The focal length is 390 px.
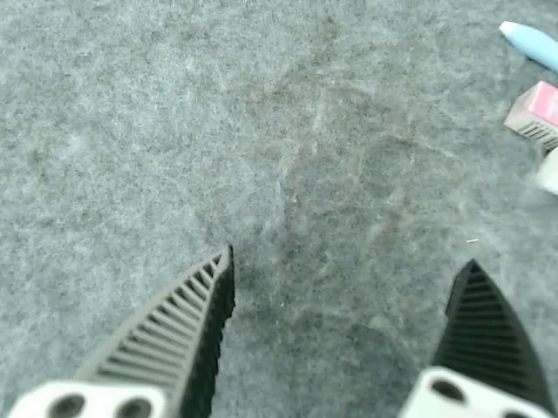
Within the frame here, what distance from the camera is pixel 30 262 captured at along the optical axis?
0.480 ft

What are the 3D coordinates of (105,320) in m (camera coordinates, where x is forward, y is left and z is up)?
(0.141, 0.061, -0.039)

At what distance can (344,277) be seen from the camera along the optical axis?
0.144m

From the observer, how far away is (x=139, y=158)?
15.6 cm

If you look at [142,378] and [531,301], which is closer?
[142,378]

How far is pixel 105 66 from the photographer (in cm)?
16.7

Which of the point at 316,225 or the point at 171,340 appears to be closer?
the point at 171,340

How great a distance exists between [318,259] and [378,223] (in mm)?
27

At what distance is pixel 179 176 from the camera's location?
6.06 inches

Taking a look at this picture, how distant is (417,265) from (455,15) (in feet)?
0.366

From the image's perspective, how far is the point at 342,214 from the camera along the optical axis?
0.149 meters

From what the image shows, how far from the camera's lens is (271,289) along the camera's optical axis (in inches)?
5.62

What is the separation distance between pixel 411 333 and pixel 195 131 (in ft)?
0.367

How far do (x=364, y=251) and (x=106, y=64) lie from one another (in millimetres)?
132

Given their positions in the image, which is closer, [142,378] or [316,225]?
[142,378]

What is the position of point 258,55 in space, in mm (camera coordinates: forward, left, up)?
(168, 8, 67)

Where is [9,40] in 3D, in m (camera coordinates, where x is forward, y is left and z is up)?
(0.172, 0.118, 0.075)

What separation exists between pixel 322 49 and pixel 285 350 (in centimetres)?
12.3

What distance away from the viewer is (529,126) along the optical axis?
0.155 metres

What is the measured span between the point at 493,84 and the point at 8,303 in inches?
8.11

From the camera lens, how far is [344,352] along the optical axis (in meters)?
0.138
